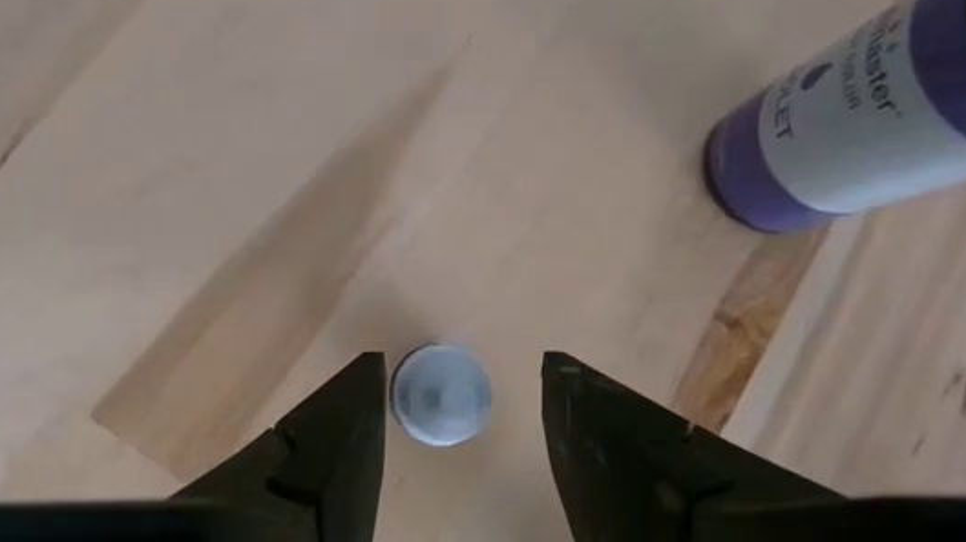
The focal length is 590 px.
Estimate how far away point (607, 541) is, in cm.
7.8
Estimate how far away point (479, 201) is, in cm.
14.5
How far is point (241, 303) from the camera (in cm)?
13.6
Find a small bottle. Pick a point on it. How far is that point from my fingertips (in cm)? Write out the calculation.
Where the fingertips would meet: at (472, 375), depth ≈ 10.9 cm
Small bottle: at (861, 134), depth ≈ 10.7 cm
Ahead = object depth − fingertip depth = 10.7 − 10.9 = -0.2 cm
Right of the fingertips ≈ 7.1 cm
Down from the fingertips ≈ -4.4 cm
Straight-line distance = √(ahead² + right² + down²) = √((-0.2)² + 7.1² + (-4.4)²) = 8.4 cm
